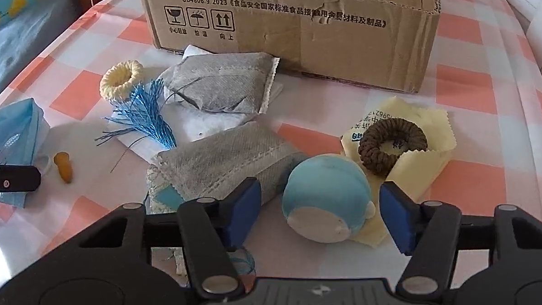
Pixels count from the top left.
<question>Can you estimate how wide the round blue soft toy actually is?</question>
<answer>5 cm</answer>
<question>I'd like to know the distance between the blue tassel near column 139, row 113 and the cardboard box near column 343, row 2.</question>
<answer>18 cm</answer>
